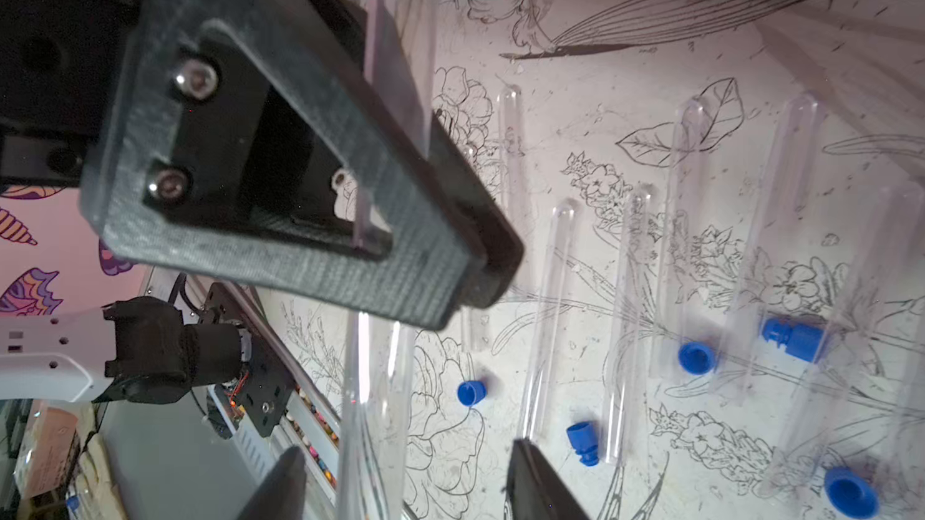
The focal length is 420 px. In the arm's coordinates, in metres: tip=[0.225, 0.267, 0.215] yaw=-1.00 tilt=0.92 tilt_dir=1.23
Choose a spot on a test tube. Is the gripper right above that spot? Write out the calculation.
Test tube: pixel (532, 418)
Spot straight below the gripper: (411, 472)
Offset right in the image ~ -0.060 m, after correcting for the viewing angle (in raw pixels, the point is right of the landing spot)
Offset up in the image ~ -0.022 m, after correcting for the viewing angle (in raw pixels, the point is above the landing spot)
Image right, in the arm's axes = (cos(yaw), sin(yaw)) = (cos(-1.00), sin(-1.00)) = (0.540, -0.841)
Image up, in the arm's axes = (-sin(yaw), cos(yaw)) = (0.841, 0.540)
Move = offset right * image right + offset up * image up = -0.060 * (0.540, -0.841) + (-0.022) * (0.841, 0.540) = (-0.051, 0.039) m
Goal = tip + move = (0.225, 0.267) + (-0.051, 0.039) = (0.174, 0.306) m
Distance to move = sqrt((-0.051)**2 + 0.039**2) = 0.064 m
Lined up (within 0.02 m)? 0.064 >= 0.02, so no
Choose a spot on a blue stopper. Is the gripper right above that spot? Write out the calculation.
Blue stopper: pixel (852, 495)
Spot straight below the gripper: (411, 472)
Offset right in the image ~ 0.087 m
Offset up in the image ~ -0.033 m
Image right, in the arm's axes = (cos(yaw), sin(yaw)) = (cos(-1.00), sin(-1.00)) = (0.540, -0.841)
Image up, in the arm's axes = (-sin(yaw), cos(yaw)) = (0.841, 0.540)
Move = offset right * image right + offset up * image up = 0.087 * (0.540, -0.841) + (-0.033) * (0.841, 0.540) = (0.019, -0.091) m
Goal = tip + move = (0.225, 0.267) + (0.019, -0.091) = (0.244, 0.176) m
Distance to move = sqrt(0.019**2 + (-0.091)**2) = 0.093 m
Lined up (within 0.02 m)? 0.093 >= 0.02, so no
